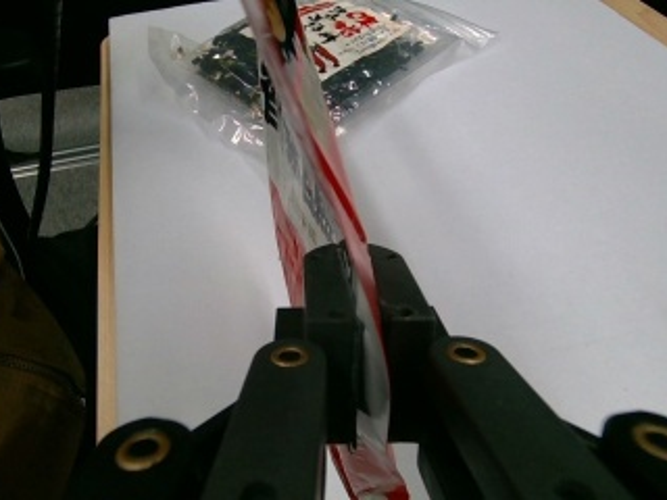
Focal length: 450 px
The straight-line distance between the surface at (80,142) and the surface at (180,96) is 1.161m.
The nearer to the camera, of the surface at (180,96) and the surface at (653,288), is the surface at (653,288).
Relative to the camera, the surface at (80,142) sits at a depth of 1.329m.
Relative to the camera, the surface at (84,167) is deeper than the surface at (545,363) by 1.022m.
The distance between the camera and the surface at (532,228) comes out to 0.301m.
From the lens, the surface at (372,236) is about 0.296m away.
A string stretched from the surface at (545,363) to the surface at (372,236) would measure 0.122m.
